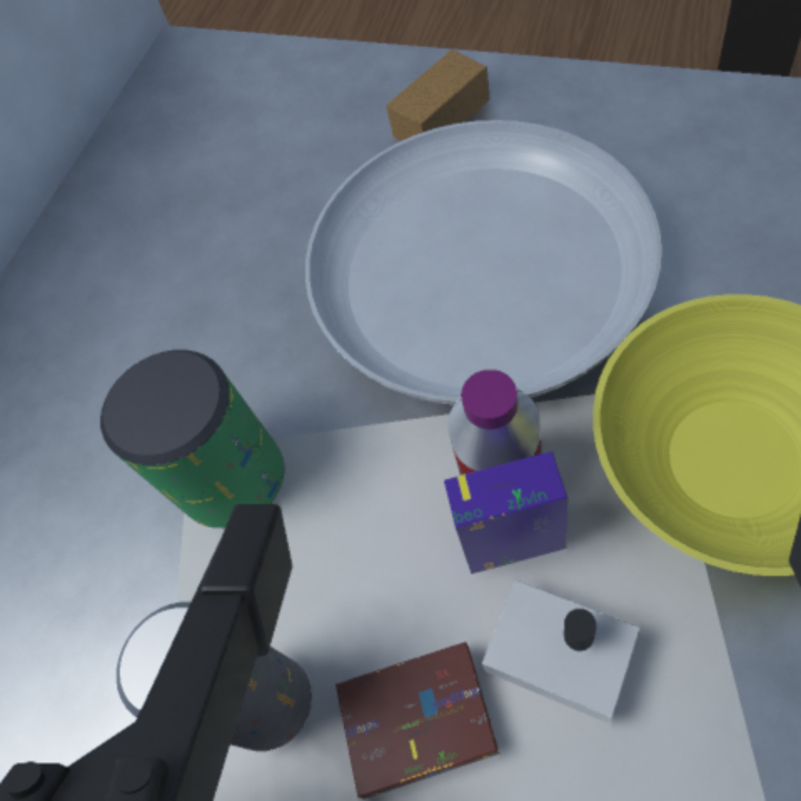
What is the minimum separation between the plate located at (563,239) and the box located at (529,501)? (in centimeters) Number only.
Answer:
7
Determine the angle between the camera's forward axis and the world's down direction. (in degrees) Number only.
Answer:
31
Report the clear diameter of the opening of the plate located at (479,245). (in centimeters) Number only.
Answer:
25
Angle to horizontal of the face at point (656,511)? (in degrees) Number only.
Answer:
50
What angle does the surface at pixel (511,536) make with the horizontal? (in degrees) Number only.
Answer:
90
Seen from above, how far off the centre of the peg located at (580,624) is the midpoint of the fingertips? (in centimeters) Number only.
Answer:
5
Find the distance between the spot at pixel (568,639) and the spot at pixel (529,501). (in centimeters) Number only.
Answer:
8
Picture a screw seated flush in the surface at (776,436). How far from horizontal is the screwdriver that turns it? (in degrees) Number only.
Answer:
90
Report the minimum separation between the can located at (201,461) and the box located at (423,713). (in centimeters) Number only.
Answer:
13
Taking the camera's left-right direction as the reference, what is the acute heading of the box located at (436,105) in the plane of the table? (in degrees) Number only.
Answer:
47
